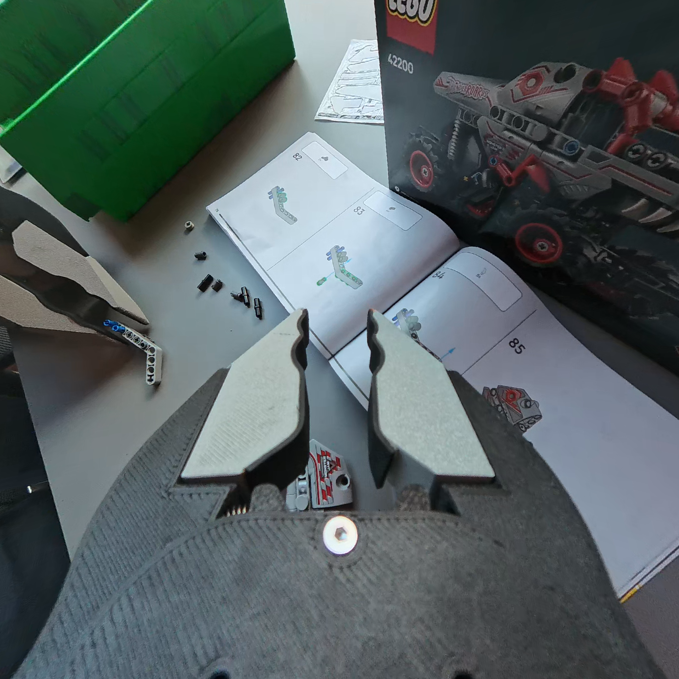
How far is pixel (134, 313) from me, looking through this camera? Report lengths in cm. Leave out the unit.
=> 24.0
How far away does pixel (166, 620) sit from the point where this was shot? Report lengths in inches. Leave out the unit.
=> 1.6
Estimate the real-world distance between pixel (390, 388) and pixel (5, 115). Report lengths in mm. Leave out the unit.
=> 519
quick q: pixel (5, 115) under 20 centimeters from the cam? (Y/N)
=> N
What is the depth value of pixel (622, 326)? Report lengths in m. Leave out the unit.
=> 0.161
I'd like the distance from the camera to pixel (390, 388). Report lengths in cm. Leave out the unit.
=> 8.7
